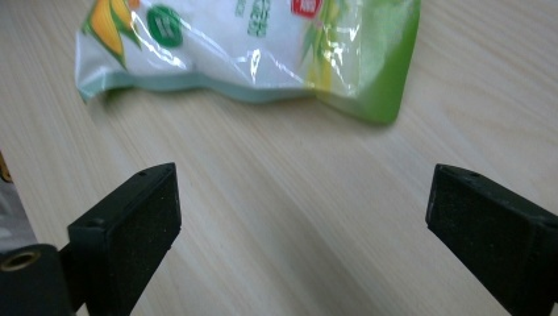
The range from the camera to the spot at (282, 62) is 0.161 meters.
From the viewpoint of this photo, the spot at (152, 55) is 0.173 meters away.
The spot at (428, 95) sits 0.174 meters from the camera.
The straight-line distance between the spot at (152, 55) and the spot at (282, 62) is 0.080 meters.
